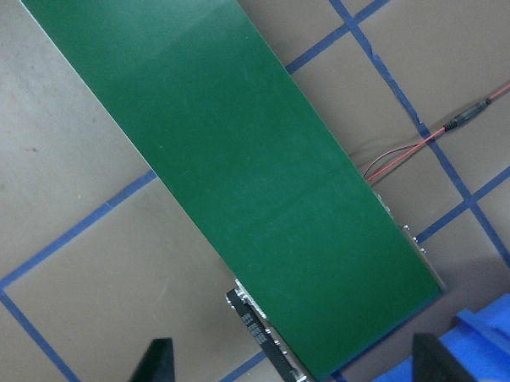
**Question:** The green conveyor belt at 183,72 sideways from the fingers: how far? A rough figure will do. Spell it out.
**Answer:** Left eight centimetres

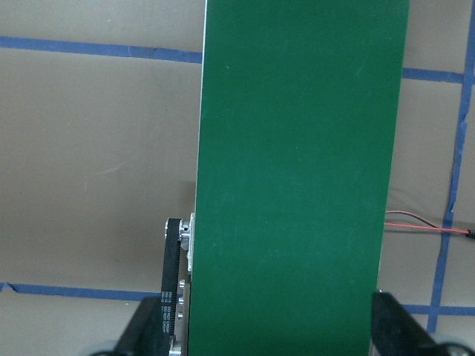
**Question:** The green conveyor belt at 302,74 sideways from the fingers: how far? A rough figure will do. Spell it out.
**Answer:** Right three centimetres

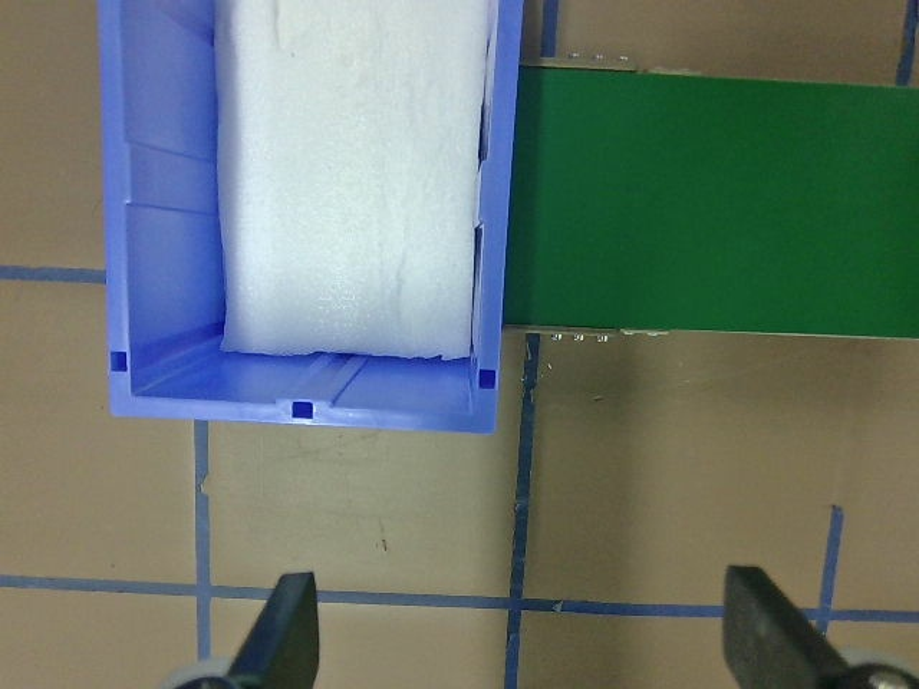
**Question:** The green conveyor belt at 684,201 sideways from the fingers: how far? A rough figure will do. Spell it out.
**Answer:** Right twelve centimetres

